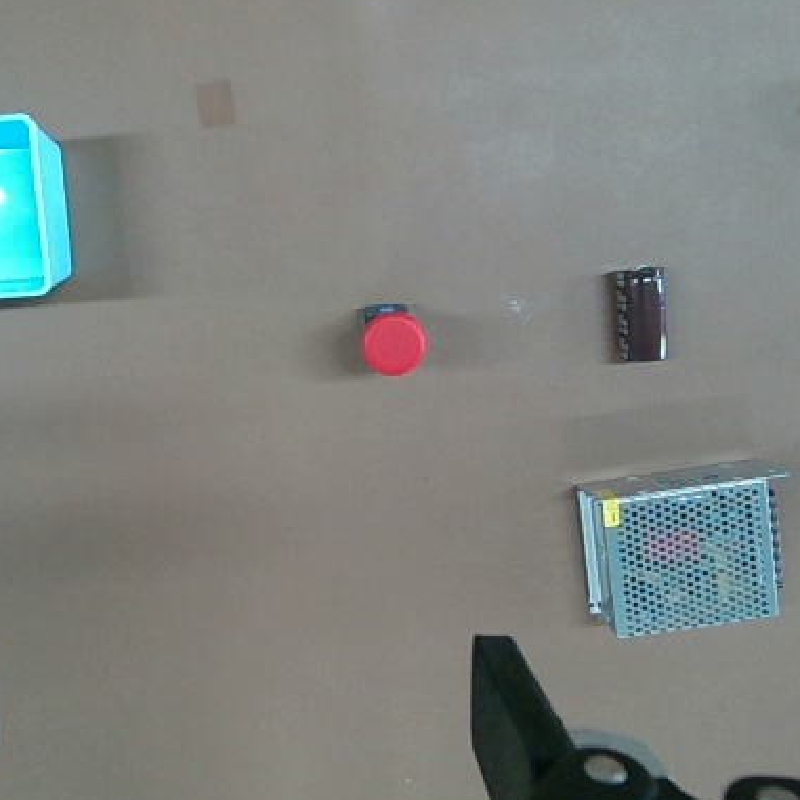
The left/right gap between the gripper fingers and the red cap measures 7 cm to the right.
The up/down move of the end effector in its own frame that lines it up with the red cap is 4 cm up.
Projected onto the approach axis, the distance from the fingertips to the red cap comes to 33 cm.
